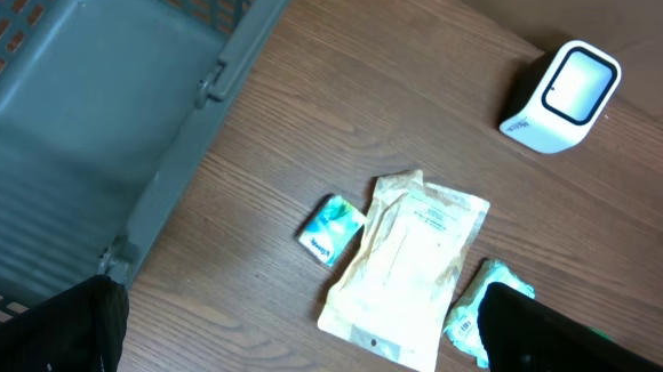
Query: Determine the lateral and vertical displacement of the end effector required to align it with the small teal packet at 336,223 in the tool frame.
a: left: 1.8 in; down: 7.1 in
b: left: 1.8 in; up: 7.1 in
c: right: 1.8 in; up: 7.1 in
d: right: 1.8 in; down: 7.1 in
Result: d
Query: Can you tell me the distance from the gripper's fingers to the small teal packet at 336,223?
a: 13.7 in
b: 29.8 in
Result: a
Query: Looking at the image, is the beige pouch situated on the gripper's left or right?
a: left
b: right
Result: b
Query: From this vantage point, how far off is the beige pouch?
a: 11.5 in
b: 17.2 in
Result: b
